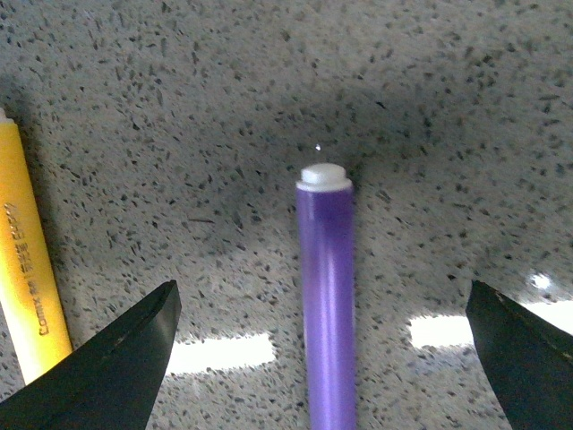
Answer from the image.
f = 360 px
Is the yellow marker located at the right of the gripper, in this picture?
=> no
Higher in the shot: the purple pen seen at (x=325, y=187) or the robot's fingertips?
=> the purple pen seen at (x=325, y=187)
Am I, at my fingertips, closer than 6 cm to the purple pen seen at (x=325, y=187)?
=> yes
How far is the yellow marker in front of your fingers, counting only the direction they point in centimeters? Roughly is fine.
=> 1 cm
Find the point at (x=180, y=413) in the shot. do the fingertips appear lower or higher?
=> higher
